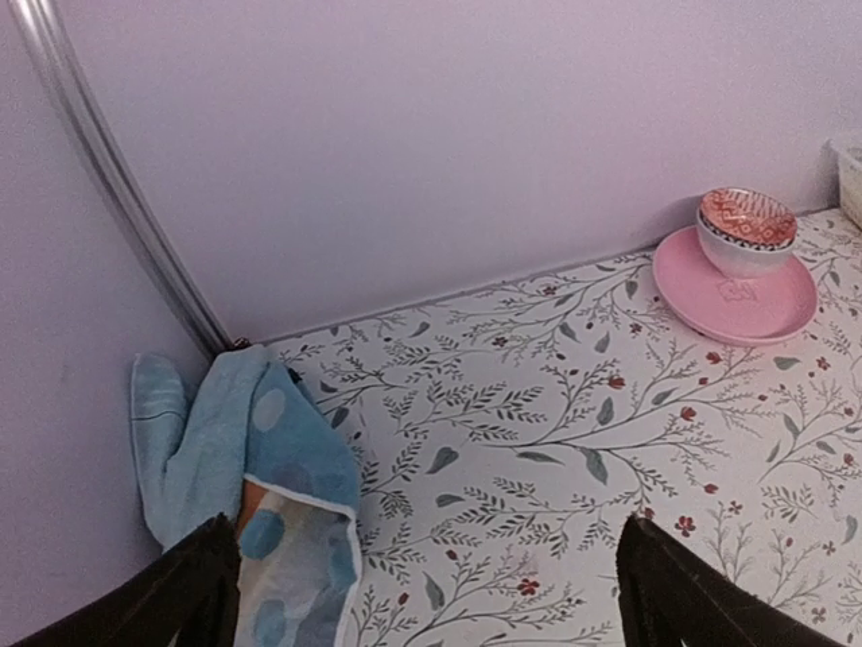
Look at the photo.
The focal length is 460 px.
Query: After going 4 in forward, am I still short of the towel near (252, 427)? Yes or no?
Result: yes
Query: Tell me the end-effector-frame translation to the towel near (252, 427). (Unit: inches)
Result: Go 6.5 in to the left, 7.1 in down and 10.1 in forward.
